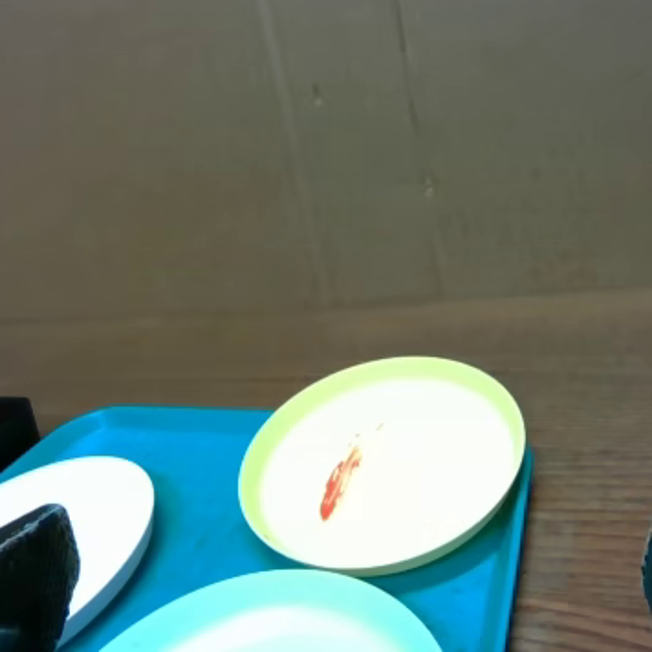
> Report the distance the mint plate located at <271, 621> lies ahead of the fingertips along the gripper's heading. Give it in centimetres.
13.9
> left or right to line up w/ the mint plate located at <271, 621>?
left
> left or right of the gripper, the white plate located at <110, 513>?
left
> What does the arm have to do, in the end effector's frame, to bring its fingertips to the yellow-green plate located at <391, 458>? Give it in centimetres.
right 2.1, down 17.8, forward 25.2
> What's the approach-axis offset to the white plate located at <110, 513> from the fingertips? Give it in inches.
9.7
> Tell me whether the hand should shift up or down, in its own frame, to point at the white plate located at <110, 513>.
down
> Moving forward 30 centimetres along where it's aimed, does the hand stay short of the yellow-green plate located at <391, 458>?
no
